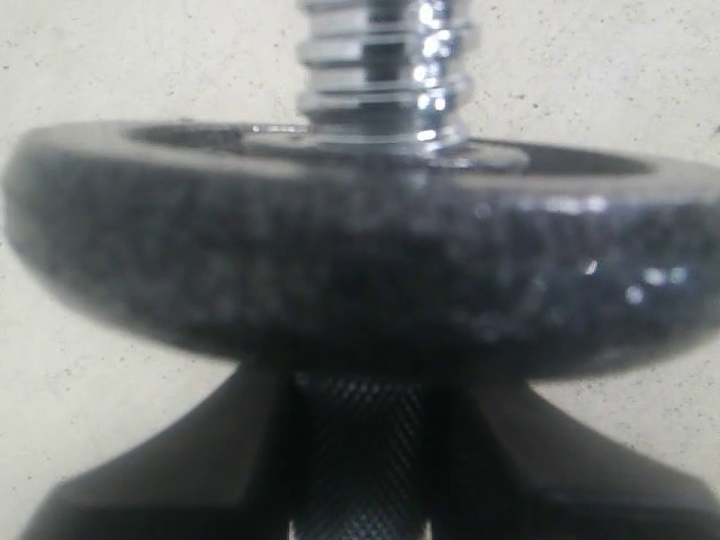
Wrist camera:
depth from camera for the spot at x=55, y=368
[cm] The camera is 19.9 centimeters from the spot at x=55, y=368.
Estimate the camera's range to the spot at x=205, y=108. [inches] 7.9 inches.
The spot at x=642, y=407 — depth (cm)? It's about 17.7 centimeters away.
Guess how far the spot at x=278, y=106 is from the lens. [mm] Looks like 197 millimeters.
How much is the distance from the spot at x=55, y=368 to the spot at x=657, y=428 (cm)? I'd say 20.4 centimeters.
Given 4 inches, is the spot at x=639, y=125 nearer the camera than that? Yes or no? No.
